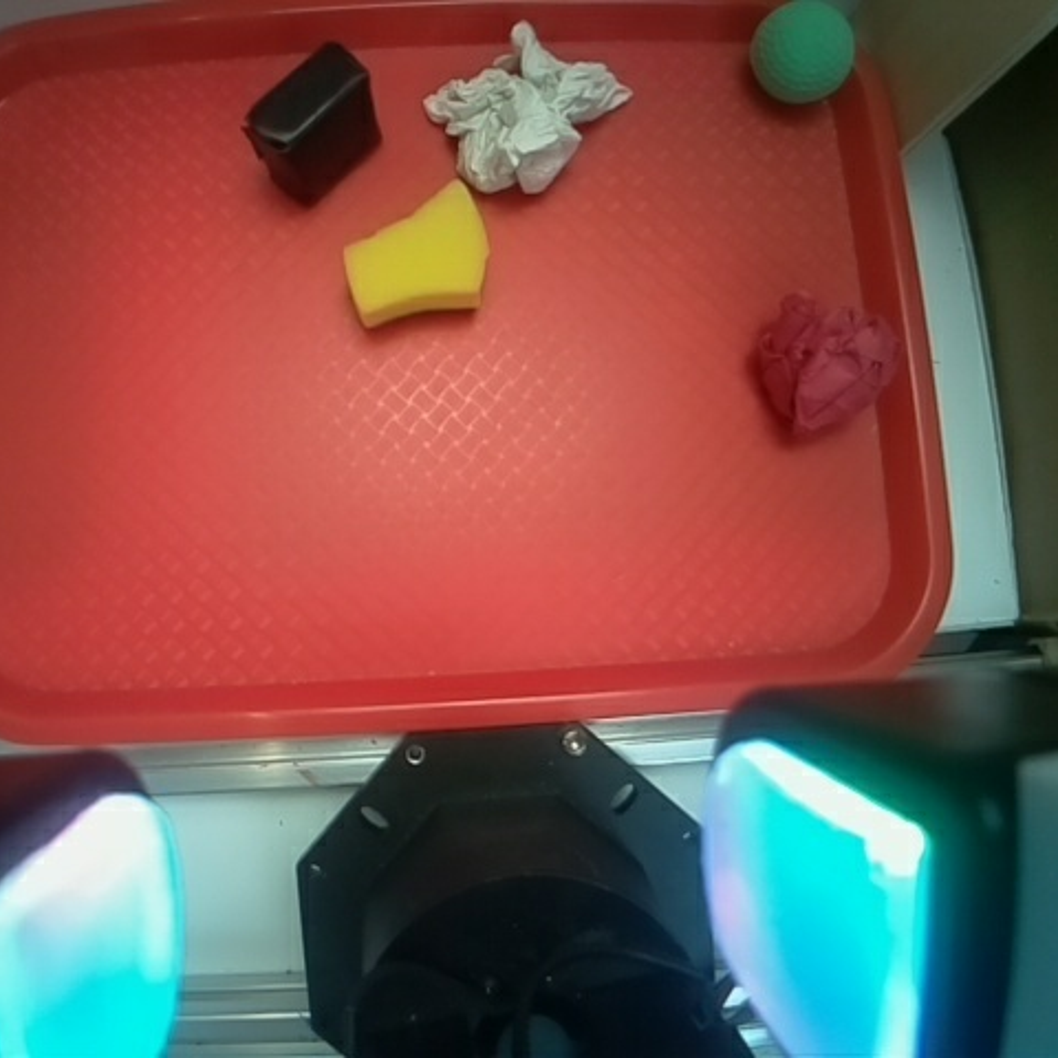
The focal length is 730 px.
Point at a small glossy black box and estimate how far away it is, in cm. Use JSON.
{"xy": [314, 117], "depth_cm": 25.6}
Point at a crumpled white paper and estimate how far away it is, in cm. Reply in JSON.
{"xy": [519, 109], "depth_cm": 26.2}
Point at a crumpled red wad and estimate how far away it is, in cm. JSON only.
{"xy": [825, 364], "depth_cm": 25.6}
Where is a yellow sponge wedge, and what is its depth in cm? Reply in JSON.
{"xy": [419, 261], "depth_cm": 26.4}
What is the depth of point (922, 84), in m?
0.272
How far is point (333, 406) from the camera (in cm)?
28.9
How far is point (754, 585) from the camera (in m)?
0.287
